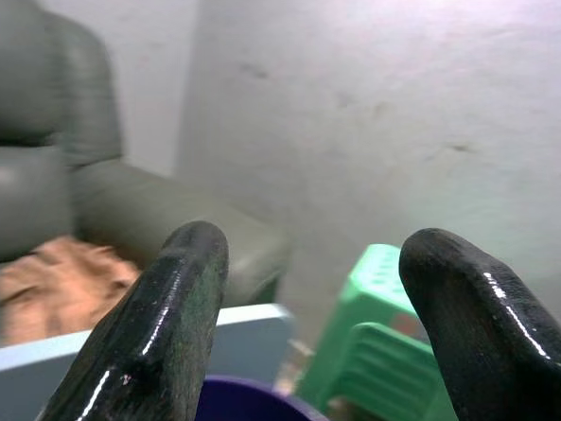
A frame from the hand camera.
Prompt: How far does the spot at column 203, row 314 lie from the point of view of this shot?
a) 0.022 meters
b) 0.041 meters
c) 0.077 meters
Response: c) 0.077 meters

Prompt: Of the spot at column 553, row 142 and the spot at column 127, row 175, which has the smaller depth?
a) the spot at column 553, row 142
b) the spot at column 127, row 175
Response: a) the spot at column 553, row 142

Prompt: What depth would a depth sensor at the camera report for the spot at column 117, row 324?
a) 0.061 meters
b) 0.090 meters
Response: a) 0.061 meters

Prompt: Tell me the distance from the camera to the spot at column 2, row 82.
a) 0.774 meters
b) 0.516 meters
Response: a) 0.774 meters

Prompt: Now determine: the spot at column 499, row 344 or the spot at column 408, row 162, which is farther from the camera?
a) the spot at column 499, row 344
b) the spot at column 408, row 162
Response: b) the spot at column 408, row 162

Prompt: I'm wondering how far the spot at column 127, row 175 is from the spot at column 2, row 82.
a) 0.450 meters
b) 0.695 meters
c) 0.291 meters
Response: c) 0.291 meters

